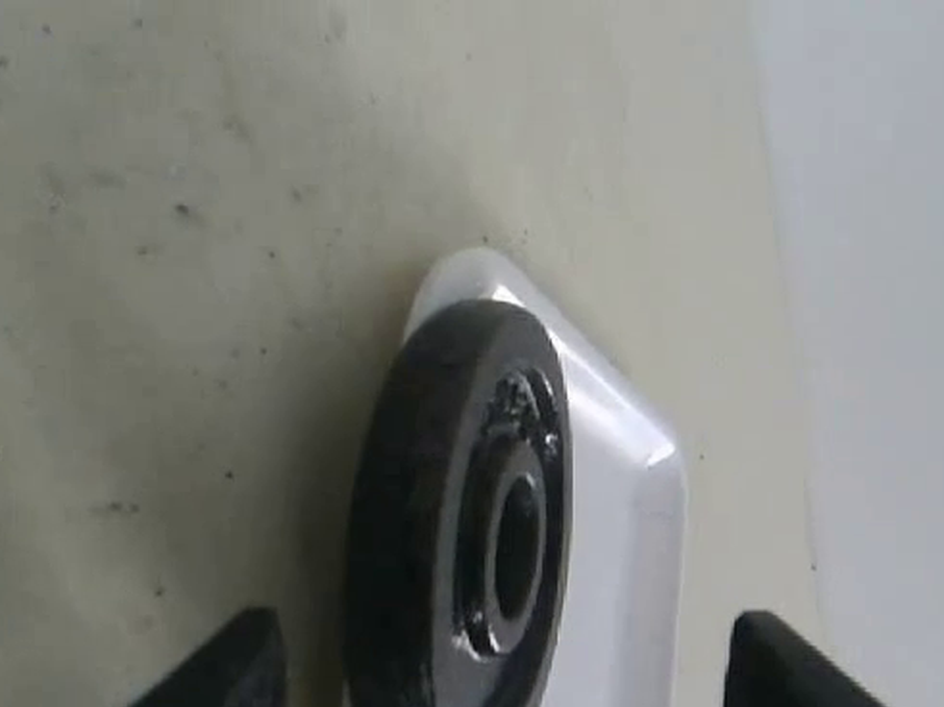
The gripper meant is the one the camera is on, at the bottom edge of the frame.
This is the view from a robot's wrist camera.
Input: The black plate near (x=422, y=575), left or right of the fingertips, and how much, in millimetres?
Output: 14mm to the left.
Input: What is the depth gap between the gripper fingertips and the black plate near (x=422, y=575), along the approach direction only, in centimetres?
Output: 2.0cm.
